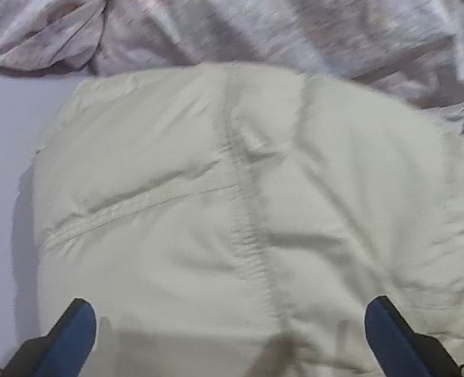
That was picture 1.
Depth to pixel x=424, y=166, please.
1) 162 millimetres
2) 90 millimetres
1
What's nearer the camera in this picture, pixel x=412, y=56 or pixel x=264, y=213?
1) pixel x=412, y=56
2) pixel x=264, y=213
2
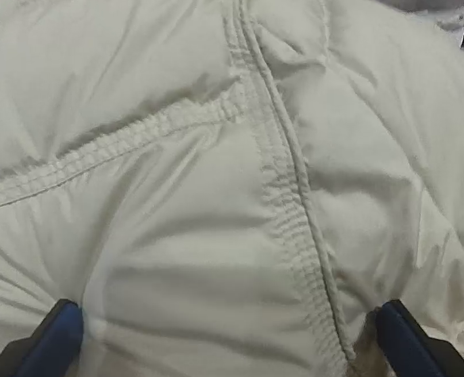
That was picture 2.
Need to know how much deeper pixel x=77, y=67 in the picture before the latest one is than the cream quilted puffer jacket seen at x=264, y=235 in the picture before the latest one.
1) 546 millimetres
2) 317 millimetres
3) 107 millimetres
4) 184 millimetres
4
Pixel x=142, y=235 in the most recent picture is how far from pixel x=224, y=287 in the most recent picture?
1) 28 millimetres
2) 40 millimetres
1
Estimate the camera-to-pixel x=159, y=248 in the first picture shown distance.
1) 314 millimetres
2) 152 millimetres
2
